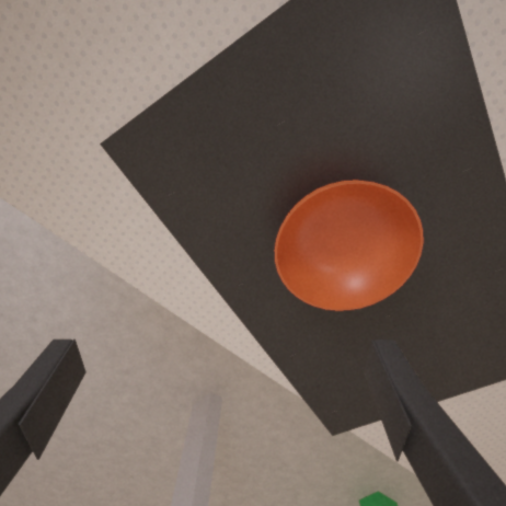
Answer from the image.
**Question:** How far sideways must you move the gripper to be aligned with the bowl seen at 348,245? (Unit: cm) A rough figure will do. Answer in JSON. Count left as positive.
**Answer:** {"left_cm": -15}

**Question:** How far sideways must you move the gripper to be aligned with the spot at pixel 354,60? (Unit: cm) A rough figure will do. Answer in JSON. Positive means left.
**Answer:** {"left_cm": -12}

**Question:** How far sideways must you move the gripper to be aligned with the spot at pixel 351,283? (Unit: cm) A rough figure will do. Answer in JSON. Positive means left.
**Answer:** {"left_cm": -15}

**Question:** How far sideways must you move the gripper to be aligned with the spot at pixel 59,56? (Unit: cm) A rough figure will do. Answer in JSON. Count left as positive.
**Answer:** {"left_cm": 20}

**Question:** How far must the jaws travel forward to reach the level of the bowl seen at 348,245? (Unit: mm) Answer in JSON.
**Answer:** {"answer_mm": 333}

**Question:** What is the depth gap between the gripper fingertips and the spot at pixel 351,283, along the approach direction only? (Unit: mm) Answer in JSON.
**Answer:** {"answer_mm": 313}

